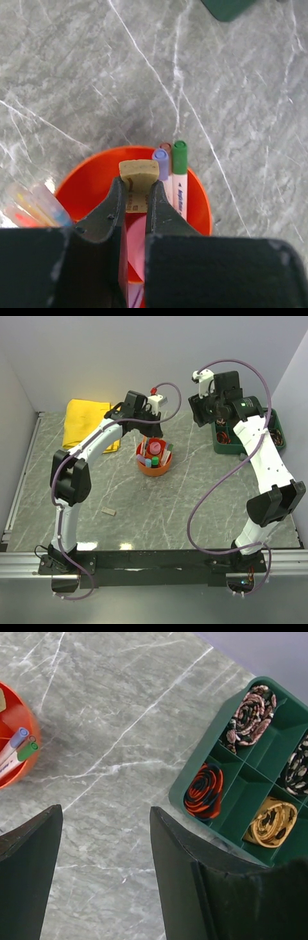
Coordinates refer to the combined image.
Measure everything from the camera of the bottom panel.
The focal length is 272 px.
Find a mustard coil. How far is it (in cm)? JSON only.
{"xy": [269, 822], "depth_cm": 43.4}
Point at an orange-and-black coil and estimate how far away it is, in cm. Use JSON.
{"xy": [204, 790], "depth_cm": 42.1}
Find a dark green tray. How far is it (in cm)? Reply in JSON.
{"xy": [243, 796], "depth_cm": 46.2}
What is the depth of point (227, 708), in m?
0.427
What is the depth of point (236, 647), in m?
0.447
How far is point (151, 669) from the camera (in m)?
0.454
